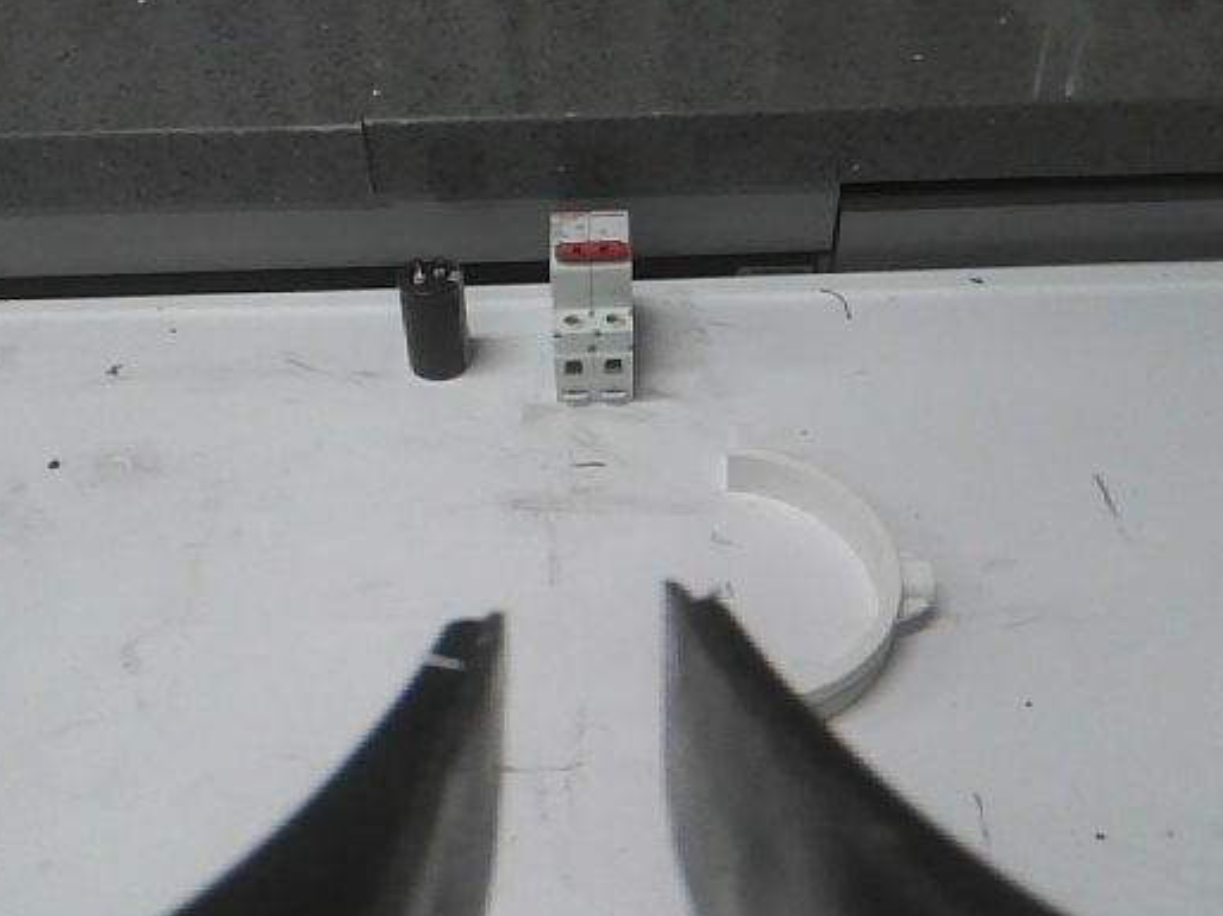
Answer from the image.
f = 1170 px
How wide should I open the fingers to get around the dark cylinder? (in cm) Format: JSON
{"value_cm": 2.8}

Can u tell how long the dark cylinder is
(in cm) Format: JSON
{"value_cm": 5.6}

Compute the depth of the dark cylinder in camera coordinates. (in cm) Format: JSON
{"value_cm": 51.3}

